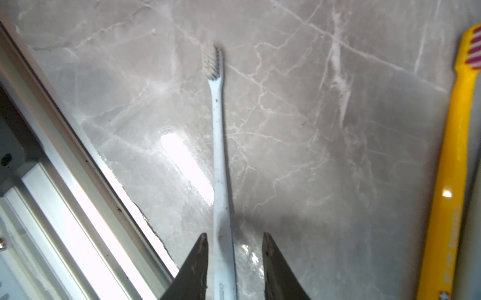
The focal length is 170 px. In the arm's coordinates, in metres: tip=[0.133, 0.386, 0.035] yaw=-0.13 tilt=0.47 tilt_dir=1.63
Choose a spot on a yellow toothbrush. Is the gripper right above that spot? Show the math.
Yellow toothbrush: pixel (435, 289)
Spot straight below the gripper: (239, 224)
Gap right in the picture ≈ 0.114 m
Gap up in the picture ≈ -0.026 m
Picture right, in the arm's axes = (cos(yaw), sin(yaw)) = (cos(-0.13), sin(-0.13)) = (0.992, -0.130)
Picture up, in the arm's axes = (-sin(yaw), cos(yaw)) = (0.130, 0.992)
Move = gap right × picture right + gap up × picture up = 0.114 × (0.992, -0.130) + (-0.026) × (0.130, 0.992) = (0.110, -0.041) m
Target = tip + move = (0.133, 0.386) + (0.110, -0.041) = (0.243, 0.345) m
Length of the move = √(0.110² + (-0.041)²) = 0.117 m
Lined up (within 0.02 m)? 0.117 ≥ 0.02, so no
